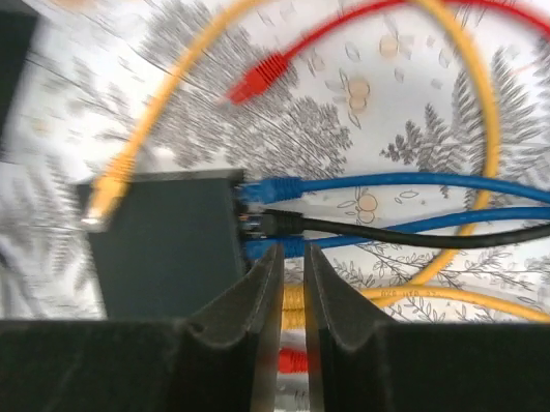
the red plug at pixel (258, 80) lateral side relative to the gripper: Left
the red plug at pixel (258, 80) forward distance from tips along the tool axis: 101 mm
